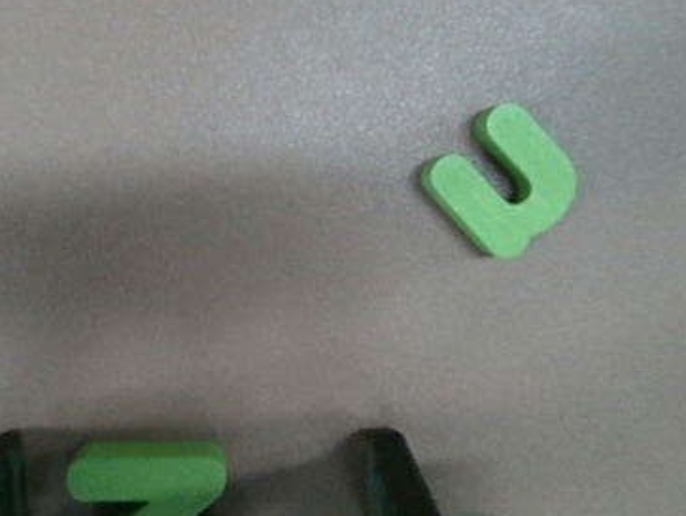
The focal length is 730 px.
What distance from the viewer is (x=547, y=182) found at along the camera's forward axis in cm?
14.6

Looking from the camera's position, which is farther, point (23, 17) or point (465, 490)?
point (465, 490)

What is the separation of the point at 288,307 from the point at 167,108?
0.047 m

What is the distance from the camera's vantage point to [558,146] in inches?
6.00

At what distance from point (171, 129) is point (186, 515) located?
0.076m

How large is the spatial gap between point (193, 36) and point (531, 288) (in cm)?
8.5

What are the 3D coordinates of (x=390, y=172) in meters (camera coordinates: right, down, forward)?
(0.009, -0.017, 0.149)

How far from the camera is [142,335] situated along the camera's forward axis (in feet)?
0.482

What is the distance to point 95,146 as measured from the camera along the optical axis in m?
0.141

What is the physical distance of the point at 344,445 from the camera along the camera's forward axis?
0.155 m

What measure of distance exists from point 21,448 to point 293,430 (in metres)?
0.056

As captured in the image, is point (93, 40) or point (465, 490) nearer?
point (93, 40)

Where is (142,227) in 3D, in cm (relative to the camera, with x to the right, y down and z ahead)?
(-4.0, -0.6, 14.4)

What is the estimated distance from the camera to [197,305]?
14.7 centimetres

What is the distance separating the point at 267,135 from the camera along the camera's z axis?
0.475ft

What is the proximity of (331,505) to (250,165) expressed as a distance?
0.072 metres

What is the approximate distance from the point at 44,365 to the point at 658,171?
0.131 meters

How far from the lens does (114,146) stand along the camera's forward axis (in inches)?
5.56

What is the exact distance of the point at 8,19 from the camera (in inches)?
5.32

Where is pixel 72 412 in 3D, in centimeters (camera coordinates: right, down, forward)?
(-5.5, 3.2, 14.7)
